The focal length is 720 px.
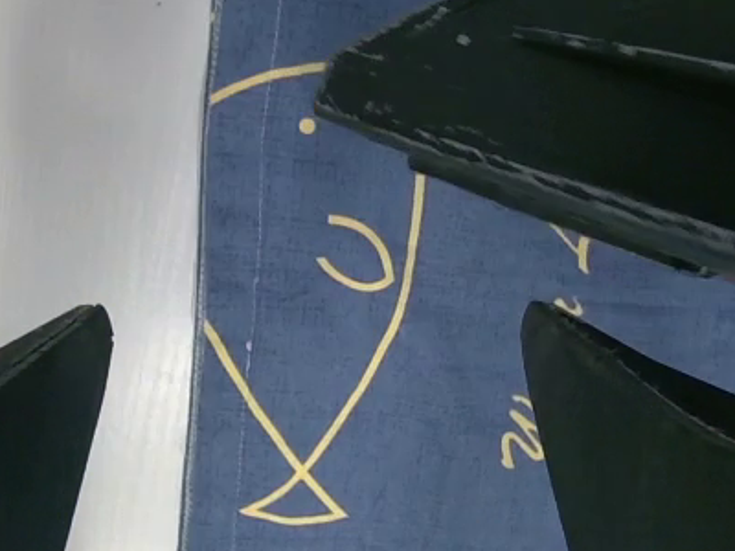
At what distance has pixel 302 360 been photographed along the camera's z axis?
0.31 m

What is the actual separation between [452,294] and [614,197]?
8.19 inches

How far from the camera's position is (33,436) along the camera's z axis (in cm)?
10.8

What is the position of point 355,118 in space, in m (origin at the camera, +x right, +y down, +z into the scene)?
(-0.002, -0.028, 0.128)

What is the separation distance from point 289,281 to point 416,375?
7.2 centimetres

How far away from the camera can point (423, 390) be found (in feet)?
1.07

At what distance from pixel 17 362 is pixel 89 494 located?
227mm

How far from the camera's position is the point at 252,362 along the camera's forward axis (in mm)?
304

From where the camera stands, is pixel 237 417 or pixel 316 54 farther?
pixel 237 417

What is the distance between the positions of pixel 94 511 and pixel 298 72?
206 millimetres

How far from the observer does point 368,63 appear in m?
0.13

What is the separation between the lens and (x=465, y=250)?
1.026ft

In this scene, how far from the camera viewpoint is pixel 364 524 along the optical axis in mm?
337

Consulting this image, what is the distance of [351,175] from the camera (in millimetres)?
293

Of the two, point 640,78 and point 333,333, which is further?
point 333,333

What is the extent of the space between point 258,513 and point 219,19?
0.21 meters

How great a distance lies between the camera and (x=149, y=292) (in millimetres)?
289

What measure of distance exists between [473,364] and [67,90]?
206 millimetres

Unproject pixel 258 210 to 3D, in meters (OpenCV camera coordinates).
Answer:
(-0.045, -0.027, 0.288)

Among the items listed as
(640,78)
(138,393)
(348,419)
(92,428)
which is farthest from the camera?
(348,419)

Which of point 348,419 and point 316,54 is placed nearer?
point 316,54

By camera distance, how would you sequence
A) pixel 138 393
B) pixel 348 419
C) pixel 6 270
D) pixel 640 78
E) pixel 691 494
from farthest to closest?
pixel 348 419, pixel 138 393, pixel 6 270, pixel 640 78, pixel 691 494

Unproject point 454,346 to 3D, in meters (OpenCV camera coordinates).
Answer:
(0.038, 0.031, 0.323)
